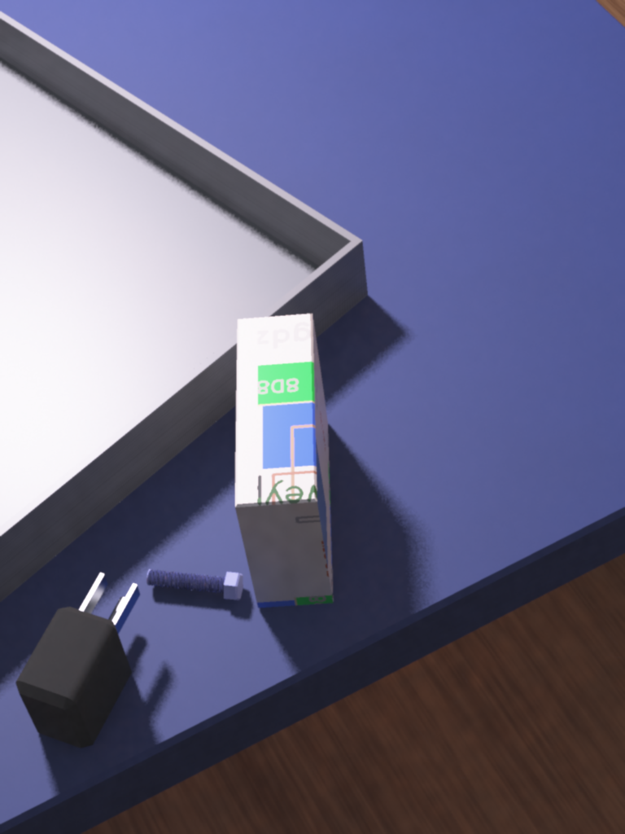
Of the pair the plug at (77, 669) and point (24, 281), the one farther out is point (24, 281).
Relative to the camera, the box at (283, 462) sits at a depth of 54.1 cm.
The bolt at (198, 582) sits 58.2 cm from the camera.
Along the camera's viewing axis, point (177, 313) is 66.7 cm out.
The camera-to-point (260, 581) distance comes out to 56.7 cm.
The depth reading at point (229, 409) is 63.7 cm.
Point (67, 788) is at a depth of 54.5 cm.
